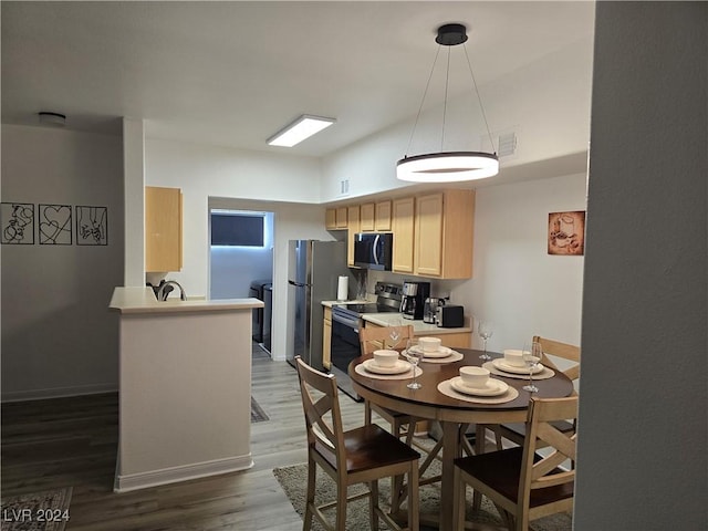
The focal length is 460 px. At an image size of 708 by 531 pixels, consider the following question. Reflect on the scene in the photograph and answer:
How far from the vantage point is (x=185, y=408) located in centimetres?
303

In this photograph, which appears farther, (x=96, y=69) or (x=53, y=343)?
(x=53, y=343)

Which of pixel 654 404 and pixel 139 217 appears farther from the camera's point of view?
pixel 139 217

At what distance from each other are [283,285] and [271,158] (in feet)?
5.67

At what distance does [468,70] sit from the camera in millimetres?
2811

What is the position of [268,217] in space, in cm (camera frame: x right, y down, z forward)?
(-146, -82, 777)

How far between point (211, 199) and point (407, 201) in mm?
2476

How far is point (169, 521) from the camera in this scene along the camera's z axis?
2588mm

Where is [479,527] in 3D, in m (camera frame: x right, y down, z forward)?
(0.66, 1.38, 2.41)

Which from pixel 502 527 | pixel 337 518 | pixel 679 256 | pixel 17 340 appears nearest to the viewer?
pixel 679 256

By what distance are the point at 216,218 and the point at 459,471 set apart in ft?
20.5

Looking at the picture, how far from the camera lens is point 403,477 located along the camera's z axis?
9.23 feet

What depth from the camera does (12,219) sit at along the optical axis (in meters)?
4.43

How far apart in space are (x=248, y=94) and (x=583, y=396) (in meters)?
3.18

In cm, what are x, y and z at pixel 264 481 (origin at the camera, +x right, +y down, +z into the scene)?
(-59, 144, 304)

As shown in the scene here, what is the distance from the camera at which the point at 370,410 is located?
2.95m

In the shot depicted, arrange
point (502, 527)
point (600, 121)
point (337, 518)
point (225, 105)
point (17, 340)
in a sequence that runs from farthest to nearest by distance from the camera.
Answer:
1. point (17, 340)
2. point (225, 105)
3. point (502, 527)
4. point (337, 518)
5. point (600, 121)

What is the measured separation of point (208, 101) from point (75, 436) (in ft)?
9.48

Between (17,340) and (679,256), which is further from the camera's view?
(17,340)

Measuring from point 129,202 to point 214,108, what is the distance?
3.64 feet

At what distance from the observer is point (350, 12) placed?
2.14 metres

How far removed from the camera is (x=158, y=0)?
2092 millimetres

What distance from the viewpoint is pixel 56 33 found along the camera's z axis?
7.99ft
